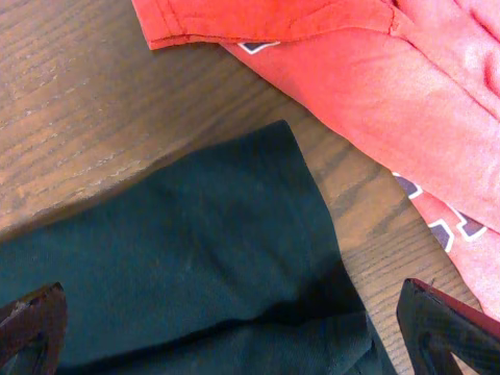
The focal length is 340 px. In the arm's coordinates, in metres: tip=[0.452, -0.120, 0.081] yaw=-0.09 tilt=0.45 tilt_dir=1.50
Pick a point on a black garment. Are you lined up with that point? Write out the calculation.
Black garment: pixel (196, 266)
Where the gripper would land: (231, 256)
Error right in the picture ≈ -0.019 m
Error up in the picture ≈ -0.006 m
Picture right, in the arm's axes = (cos(yaw), sin(yaw)) = (cos(-0.09), sin(-0.09)) = (0.996, -0.090)
Picture up, in the arm's axes = (-sin(yaw), cos(yaw)) = (0.090, 0.996)
Move = error right × picture right + error up × picture up = -0.019 × (0.996, -0.090) + (-0.006) × (0.090, 0.996) = (-0.019, -0.004) m
Goal = tip + move = (0.452, -0.120) + (-0.019, -0.004) = (0.433, -0.124) m
Distance to move = √((-0.019)² + (-0.004)²) = 0.019 m
Lined up (within 0.02 m)? 0.019 < 0.02, so yes
